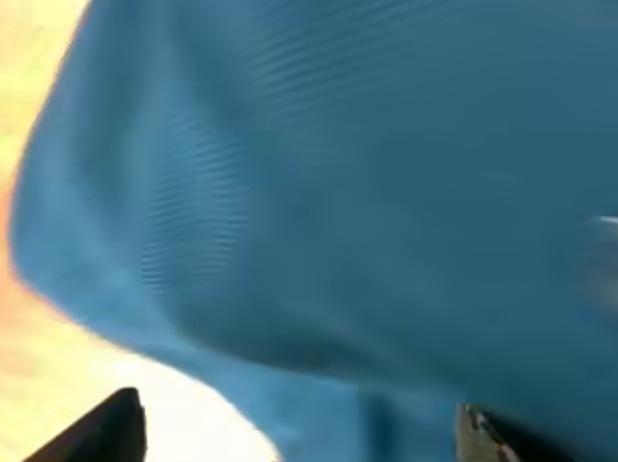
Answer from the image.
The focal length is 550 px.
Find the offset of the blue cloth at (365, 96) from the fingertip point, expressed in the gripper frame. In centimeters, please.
The TCP reaches the blue cloth at (365, 96) after a tool-frame translation of 1.4cm right, 4.4cm up and 5.0cm forward.
